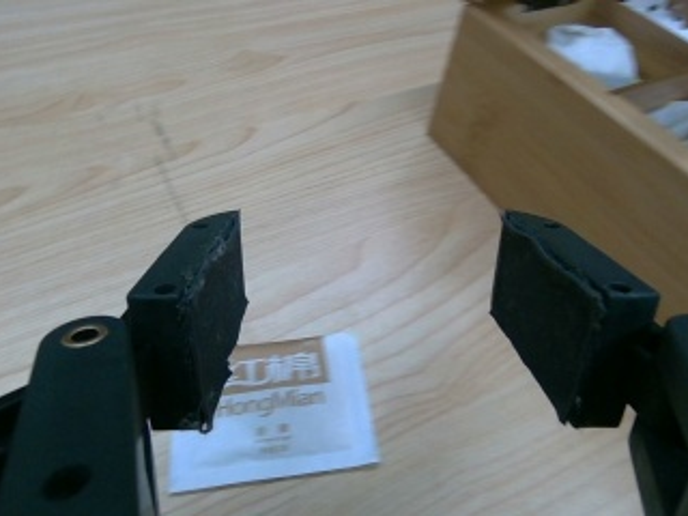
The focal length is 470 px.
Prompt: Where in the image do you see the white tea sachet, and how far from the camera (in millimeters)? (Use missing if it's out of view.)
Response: column 293, row 413, 167 millimetres

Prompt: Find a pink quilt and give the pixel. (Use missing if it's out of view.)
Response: missing

